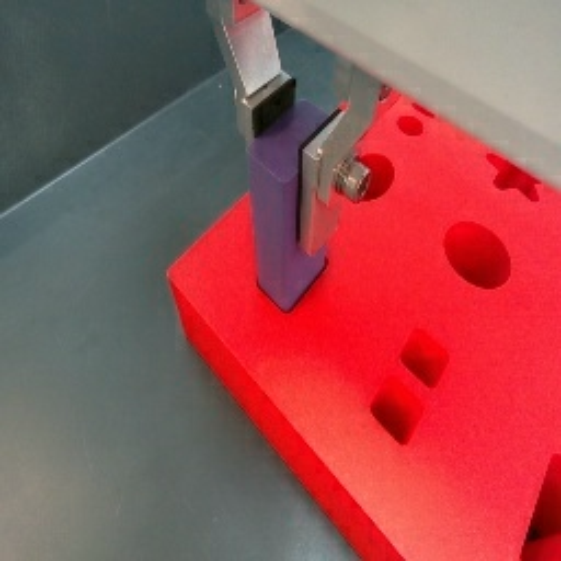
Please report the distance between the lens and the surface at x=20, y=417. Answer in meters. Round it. 0.19
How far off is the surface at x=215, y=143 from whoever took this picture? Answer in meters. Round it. 0.30
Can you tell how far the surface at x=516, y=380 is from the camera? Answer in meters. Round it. 0.15
